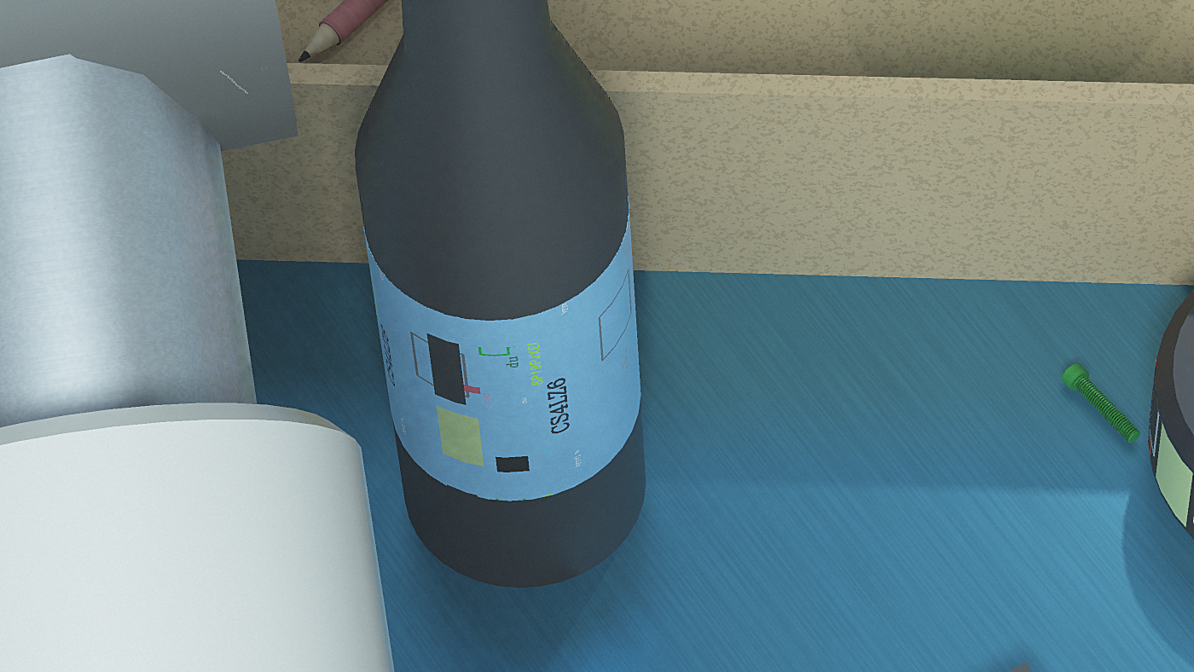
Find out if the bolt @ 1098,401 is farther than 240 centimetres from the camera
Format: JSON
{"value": false}
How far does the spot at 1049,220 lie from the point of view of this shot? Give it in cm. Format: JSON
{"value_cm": 108.3}
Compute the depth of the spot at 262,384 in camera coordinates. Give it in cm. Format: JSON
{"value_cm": 109.8}
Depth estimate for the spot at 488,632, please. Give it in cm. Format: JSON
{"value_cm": 105.4}
